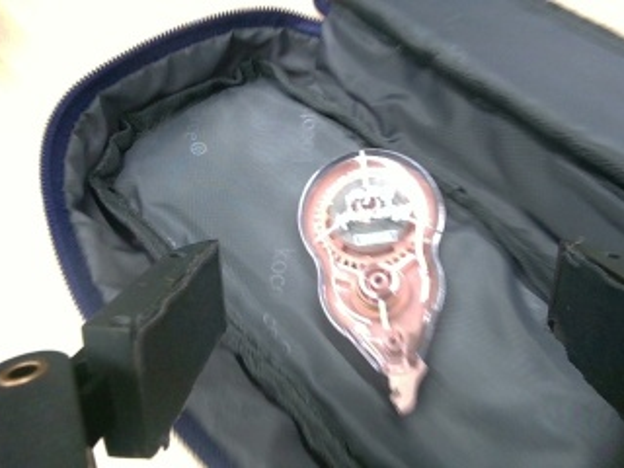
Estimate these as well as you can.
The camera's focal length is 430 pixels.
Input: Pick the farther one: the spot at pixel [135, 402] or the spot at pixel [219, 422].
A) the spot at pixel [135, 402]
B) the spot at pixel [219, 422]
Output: B
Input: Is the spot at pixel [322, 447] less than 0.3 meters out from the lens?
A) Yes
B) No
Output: A
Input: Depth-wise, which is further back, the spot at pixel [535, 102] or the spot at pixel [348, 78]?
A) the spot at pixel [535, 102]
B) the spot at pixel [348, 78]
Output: B
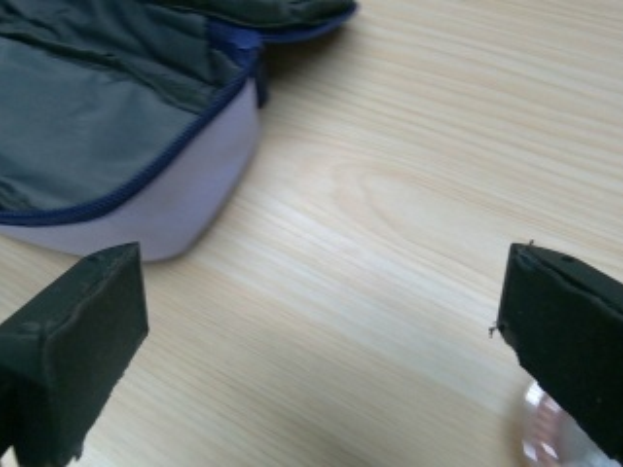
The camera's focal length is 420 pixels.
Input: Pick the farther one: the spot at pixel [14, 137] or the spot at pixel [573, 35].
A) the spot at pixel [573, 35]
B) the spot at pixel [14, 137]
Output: A
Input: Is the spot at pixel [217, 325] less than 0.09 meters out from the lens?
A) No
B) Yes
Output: A
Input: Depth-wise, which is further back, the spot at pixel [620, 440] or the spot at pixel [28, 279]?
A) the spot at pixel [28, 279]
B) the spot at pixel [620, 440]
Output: A
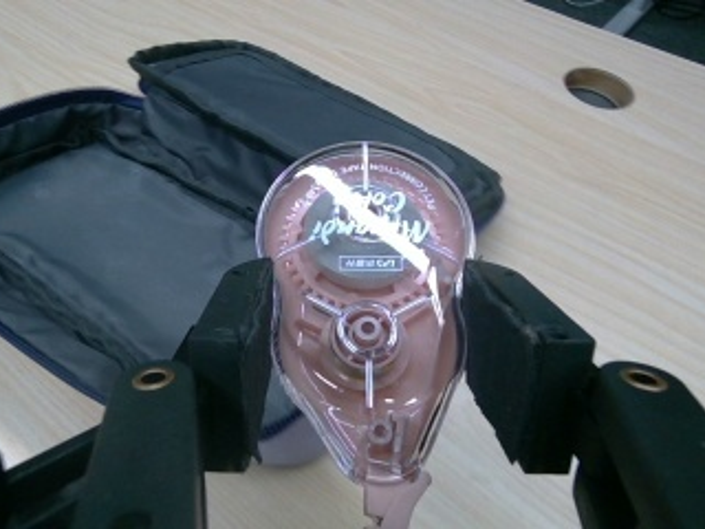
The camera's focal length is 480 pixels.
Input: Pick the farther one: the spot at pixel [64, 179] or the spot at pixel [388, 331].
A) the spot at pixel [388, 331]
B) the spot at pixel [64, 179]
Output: B
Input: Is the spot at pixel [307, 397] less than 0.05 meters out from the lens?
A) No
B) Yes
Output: A
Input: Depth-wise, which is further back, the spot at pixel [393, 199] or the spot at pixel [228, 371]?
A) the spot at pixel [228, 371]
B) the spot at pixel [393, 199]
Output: B
